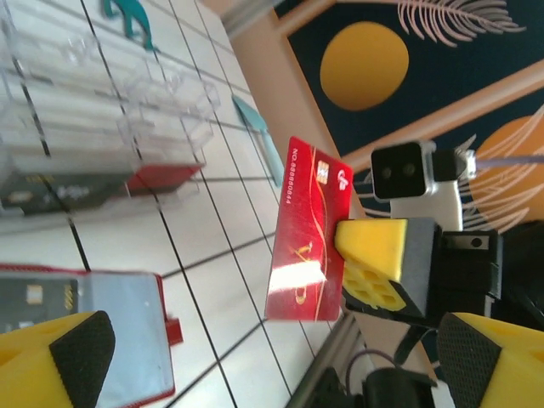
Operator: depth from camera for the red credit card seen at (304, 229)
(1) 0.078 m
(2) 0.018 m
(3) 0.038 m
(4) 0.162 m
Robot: (4) 0.162 m
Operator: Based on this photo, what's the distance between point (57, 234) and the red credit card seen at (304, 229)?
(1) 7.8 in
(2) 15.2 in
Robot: (1) 7.8 in
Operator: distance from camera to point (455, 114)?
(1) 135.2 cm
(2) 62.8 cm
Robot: (2) 62.8 cm
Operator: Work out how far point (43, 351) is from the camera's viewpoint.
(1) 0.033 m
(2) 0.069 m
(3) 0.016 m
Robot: (2) 0.069 m
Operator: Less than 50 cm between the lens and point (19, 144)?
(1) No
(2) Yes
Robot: (2) Yes
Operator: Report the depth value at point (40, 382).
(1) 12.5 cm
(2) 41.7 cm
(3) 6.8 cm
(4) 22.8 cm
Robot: (3) 6.8 cm
